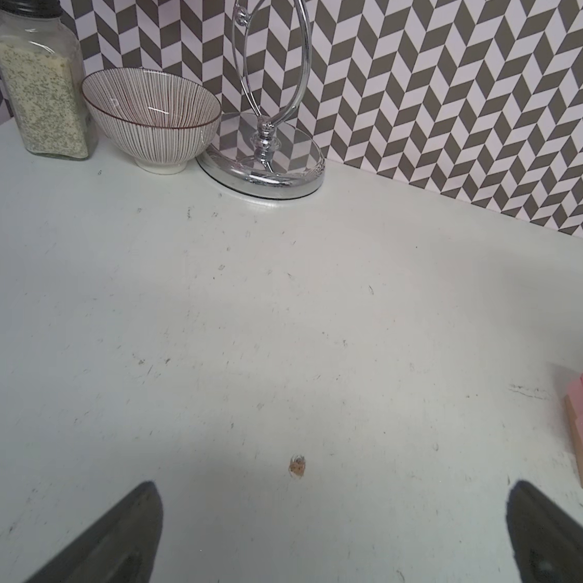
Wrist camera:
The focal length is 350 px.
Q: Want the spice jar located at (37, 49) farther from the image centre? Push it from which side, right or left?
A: right
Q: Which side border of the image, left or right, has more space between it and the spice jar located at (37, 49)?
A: right
